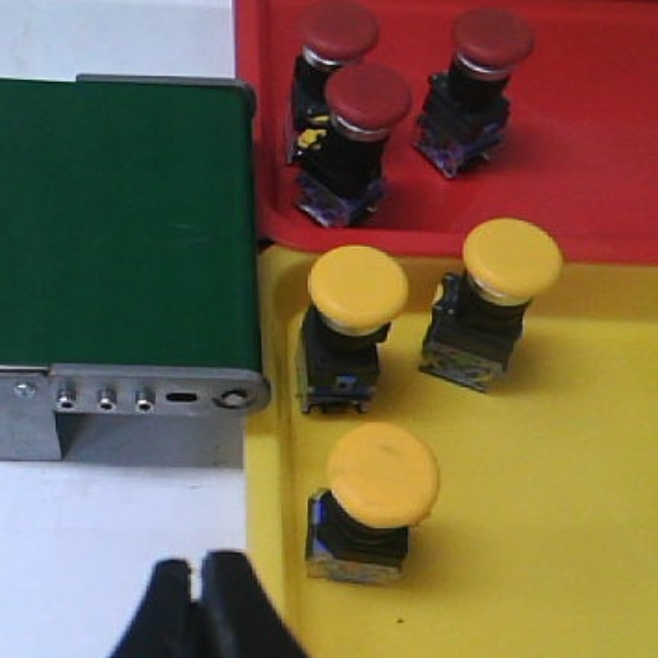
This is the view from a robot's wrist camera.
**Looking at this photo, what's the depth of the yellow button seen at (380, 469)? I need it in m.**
0.303 m

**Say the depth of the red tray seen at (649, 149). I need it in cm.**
49.4 cm

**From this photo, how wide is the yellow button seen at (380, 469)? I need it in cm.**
3.7 cm

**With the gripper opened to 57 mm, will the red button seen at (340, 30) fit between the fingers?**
yep

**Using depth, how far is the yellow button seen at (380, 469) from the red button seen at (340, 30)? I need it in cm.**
22.0 cm

